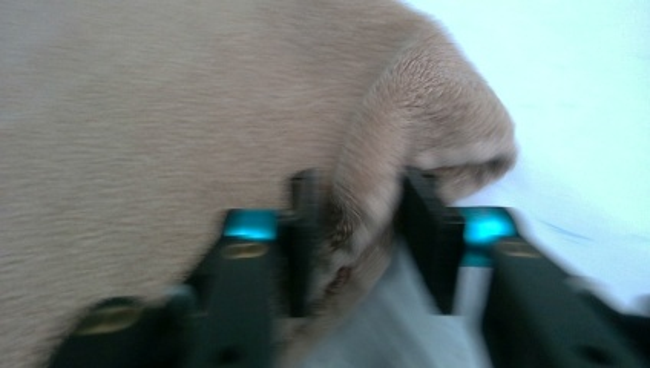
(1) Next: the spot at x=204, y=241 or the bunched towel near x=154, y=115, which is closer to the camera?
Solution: I'd say the spot at x=204, y=241.
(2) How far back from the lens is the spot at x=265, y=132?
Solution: Close to 0.113 m.
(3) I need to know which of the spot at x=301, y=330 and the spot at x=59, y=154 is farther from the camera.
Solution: the spot at x=59, y=154
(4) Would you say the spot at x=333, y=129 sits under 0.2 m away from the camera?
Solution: yes
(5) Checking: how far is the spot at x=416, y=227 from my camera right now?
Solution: I'd estimate 0.082 m.
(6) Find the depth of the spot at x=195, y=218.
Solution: Its depth is about 0.099 m.
